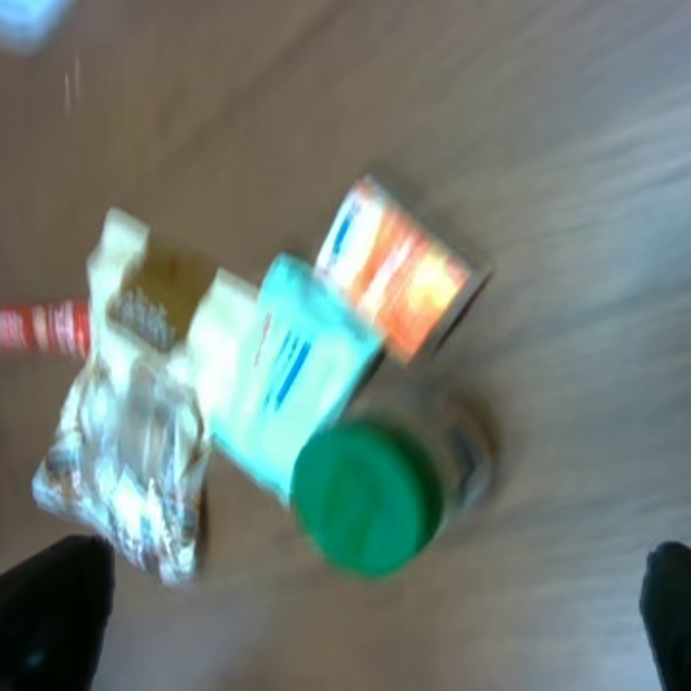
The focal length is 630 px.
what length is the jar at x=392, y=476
0.107 metres

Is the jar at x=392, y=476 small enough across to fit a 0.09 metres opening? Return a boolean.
true

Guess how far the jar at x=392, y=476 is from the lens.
0.252 metres

